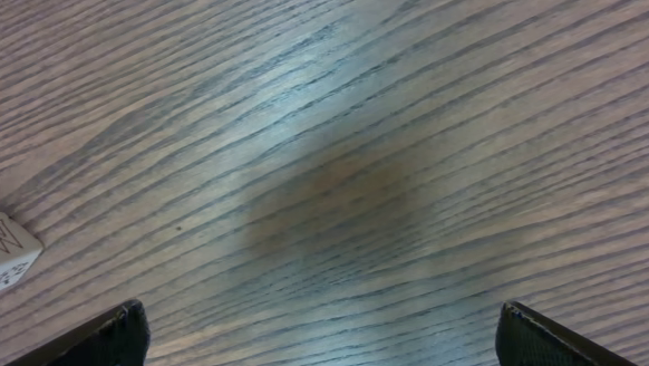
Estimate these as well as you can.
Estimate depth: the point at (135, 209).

About 190 mm.

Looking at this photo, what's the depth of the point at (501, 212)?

About 182 mm.

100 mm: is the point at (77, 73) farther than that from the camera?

Yep.

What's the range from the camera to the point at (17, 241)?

About 184 mm.

